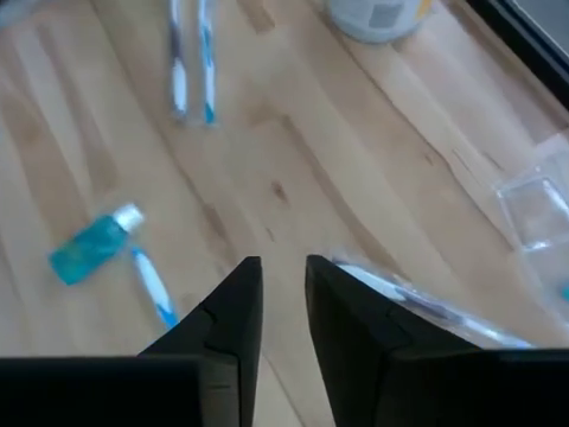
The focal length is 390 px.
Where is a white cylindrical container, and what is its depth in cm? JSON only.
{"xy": [376, 21], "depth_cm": 37.0}
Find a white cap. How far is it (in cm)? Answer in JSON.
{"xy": [128, 215], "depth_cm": 35.5}
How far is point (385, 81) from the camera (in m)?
0.39
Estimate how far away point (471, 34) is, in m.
0.39
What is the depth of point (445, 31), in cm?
39.7
